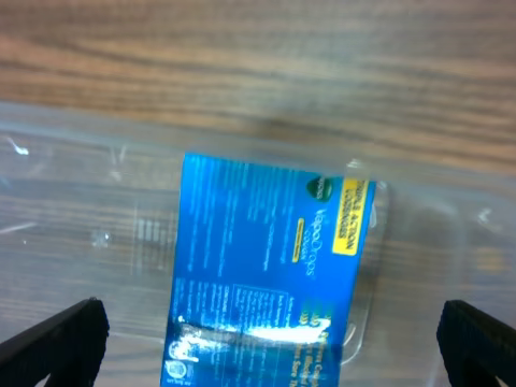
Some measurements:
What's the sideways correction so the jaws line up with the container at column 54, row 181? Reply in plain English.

Probably 11 centimetres left.

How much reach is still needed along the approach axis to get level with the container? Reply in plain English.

Still 10 centimetres.

